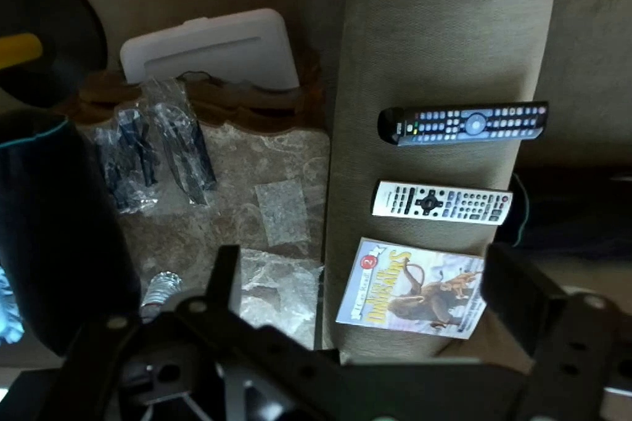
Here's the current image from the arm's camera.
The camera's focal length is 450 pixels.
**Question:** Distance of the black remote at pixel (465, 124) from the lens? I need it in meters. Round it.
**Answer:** 0.56 meters

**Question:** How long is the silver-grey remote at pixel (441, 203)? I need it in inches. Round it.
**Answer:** 8 inches

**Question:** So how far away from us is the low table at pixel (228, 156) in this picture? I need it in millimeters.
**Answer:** 764 millimeters

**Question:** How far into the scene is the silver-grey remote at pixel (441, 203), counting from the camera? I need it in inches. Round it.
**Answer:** 24 inches

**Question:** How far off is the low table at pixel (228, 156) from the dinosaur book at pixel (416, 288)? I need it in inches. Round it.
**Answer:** 15 inches

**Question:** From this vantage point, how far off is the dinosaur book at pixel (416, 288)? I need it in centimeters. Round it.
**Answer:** 69 centimeters

